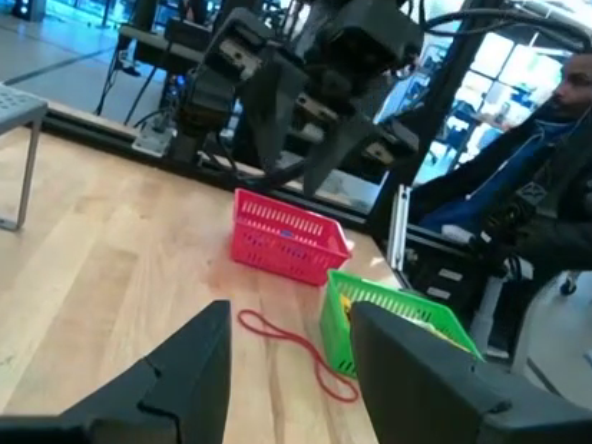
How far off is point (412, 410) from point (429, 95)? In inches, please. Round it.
I get 29 inches.

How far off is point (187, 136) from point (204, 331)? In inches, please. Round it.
I get 28 inches.

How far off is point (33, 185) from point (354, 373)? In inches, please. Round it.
I get 17 inches.

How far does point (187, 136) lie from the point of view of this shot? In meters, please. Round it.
Maybe 0.76 meters.

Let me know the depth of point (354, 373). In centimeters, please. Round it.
Looks like 45 centimeters.

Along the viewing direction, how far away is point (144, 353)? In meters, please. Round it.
I'd estimate 0.36 meters.

